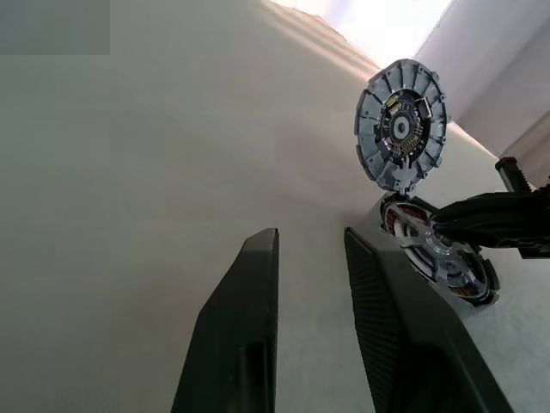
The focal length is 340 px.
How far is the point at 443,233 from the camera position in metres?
0.222

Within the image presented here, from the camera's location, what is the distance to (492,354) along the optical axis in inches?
9.02

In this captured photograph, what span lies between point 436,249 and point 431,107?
4.05 inches

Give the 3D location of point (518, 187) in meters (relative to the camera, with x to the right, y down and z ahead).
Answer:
(0.165, -0.013, 0.228)

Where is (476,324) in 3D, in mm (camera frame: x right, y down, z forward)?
(146, 86, 245)

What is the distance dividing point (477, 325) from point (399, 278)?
0.225m

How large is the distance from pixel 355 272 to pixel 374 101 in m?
0.160

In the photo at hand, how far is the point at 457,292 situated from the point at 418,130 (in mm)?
115

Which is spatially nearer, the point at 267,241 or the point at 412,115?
the point at 267,241

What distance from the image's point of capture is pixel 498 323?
25.7 centimetres

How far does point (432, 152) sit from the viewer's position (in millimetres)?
251

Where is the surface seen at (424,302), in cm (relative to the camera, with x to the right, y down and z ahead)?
(2.8, 1.8, 6.5)

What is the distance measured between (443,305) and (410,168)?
196mm

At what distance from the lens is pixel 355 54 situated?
28.08 inches

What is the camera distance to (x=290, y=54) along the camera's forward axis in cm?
49.0

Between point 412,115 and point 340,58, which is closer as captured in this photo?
point 412,115

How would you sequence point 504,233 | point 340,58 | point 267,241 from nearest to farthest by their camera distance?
point 267,241
point 504,233
point 340,58

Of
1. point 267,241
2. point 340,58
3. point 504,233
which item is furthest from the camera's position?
point 340,58

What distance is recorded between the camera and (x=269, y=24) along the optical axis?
22.13 inches

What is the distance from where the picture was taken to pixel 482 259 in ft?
0.760

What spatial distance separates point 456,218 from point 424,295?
174mm

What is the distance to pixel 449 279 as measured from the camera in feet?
0.677

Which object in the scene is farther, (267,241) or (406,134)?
(406,134)
